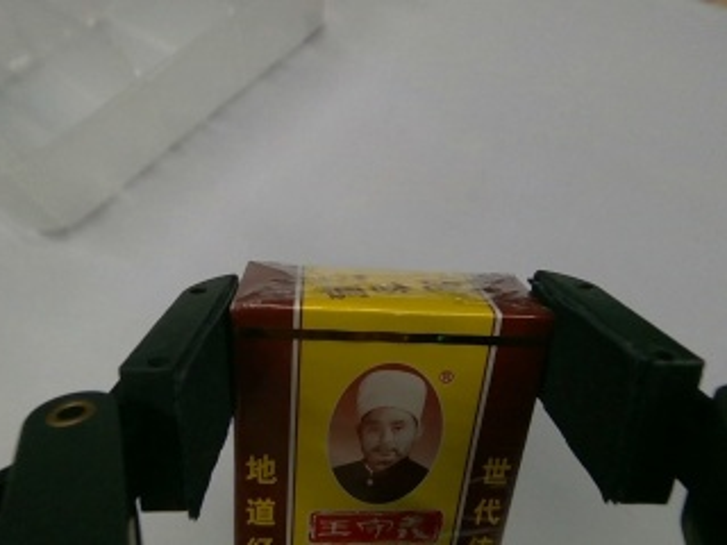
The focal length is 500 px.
Question: Say the depth of the yellow-and-red box @ (387, 409). Report lengths in meters. Tell me briefly.
Answer: The yellow-and-red box @ (387, 409) sits 0.087m from the camera.

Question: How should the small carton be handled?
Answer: Grip the sides gently to avoid crushing it.

Question: How much distance separates the camera from point (491, 32), in meters? Tell me briefly.
Answer: Point (491, 32) sits 0.312m from the camera.

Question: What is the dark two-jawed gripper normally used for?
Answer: It is used for grasping and holding objects so they can be picked up and moved.

Question: the depth at point (505, 98), in meters? Tell me briefly.
Answer: Point (505, 98) appears at a camera distance of 0.282m.

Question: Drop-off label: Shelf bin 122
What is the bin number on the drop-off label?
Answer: Bin 122

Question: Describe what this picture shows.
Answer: A dark gripper holds a yellow and dark red box with a portrait and Chinese writing on it, above a pale surface with a whitish translucent tray at the upper left.

